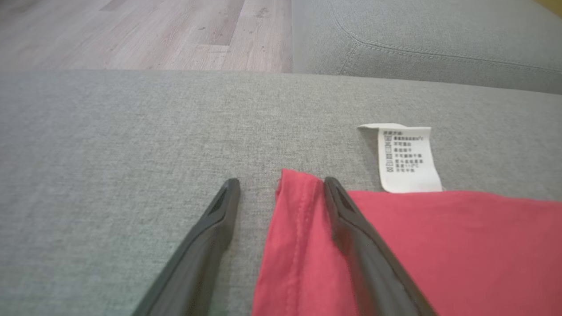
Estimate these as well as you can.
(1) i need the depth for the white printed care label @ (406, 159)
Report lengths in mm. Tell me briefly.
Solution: I'd estimate 113 millimetres.
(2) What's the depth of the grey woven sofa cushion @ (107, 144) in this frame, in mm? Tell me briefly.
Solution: It's roughly 115 millimetres from the lens.
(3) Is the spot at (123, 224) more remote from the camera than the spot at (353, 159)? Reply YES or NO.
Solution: NO
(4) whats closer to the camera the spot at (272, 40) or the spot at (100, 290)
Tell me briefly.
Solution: The spot at (100, 290), by the look of it.
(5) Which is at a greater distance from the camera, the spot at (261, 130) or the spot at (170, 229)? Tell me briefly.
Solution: The spot at (261, 130) is more distant.
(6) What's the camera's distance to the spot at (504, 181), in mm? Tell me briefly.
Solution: It's 110 millimetres away.
